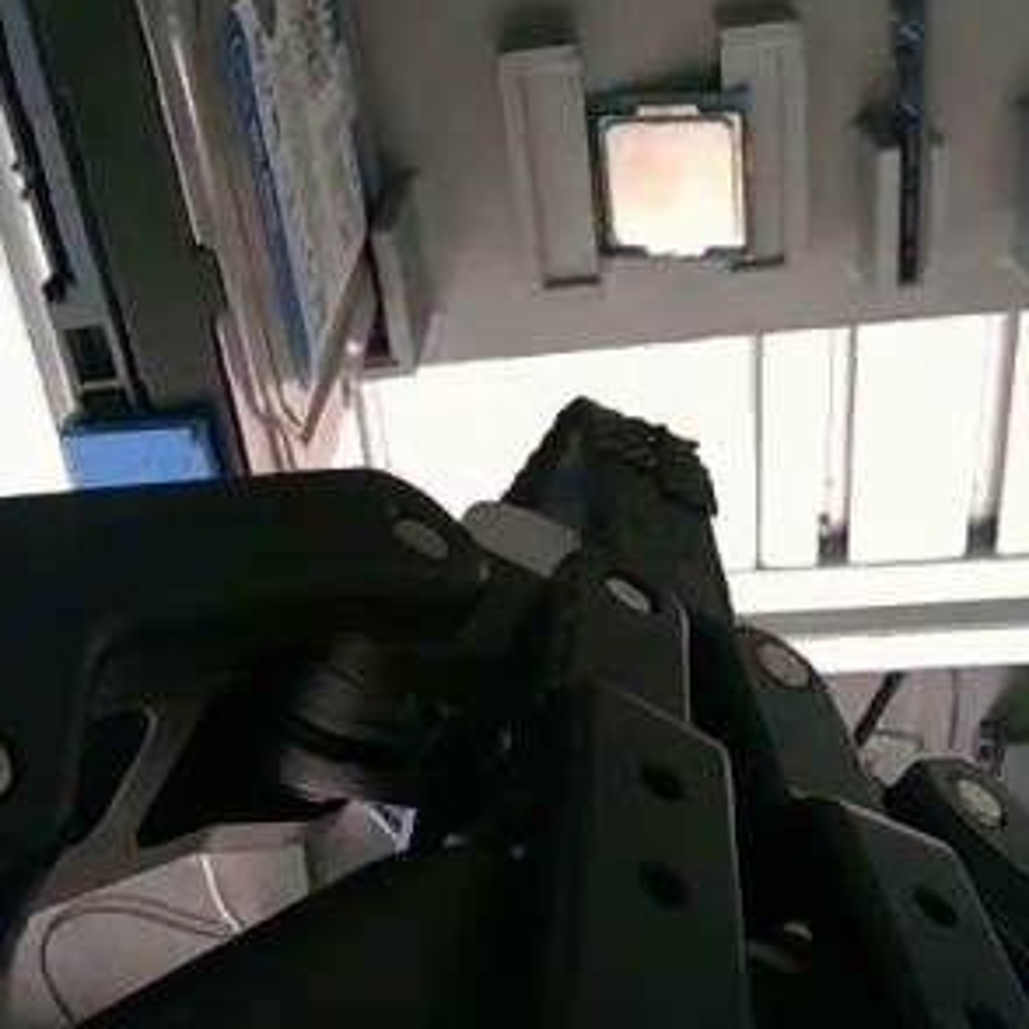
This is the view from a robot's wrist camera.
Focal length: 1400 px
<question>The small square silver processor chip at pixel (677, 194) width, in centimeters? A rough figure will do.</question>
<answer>3 centimeters</answer>
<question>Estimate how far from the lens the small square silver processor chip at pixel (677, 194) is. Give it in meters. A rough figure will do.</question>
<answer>0.31 meters</answer>
